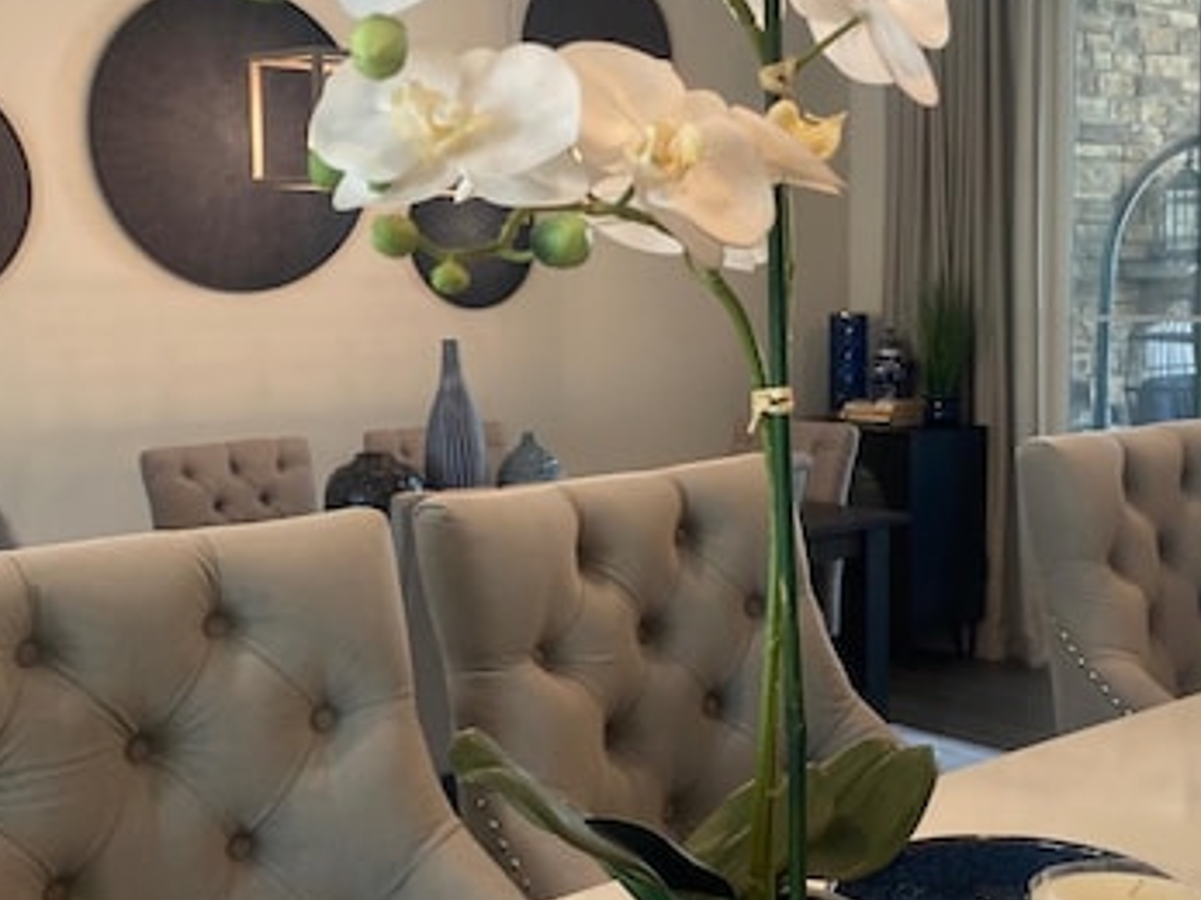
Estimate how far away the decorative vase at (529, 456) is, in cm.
364.3
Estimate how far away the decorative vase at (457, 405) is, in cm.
356.4
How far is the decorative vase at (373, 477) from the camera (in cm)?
336.7
